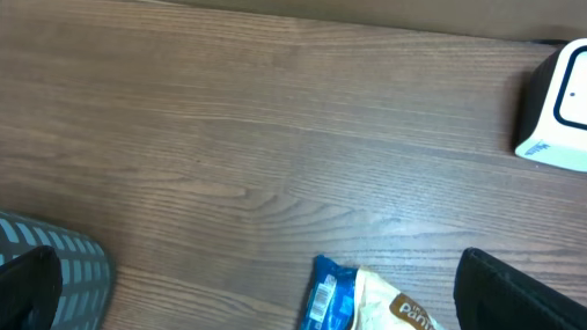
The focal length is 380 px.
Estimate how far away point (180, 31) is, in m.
0.564
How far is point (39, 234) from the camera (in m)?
0.313
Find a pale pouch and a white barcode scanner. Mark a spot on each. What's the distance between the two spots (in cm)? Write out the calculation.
Pale pouch: pixel (393, 320), depth: about 38.5 cm
White barcode scanner: pixel (570, 138), depth: about 38.9 cm
Gap across the image: about 26.5 cm
Depth gap = 38.9 - 38.5 = 0.4 cm
Total distance = sqrt(gap across the image^2 + depth gap^2) = sqrt(26.5^2 + 0.4^2) = 26.5 cm
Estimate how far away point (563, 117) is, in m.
0.391
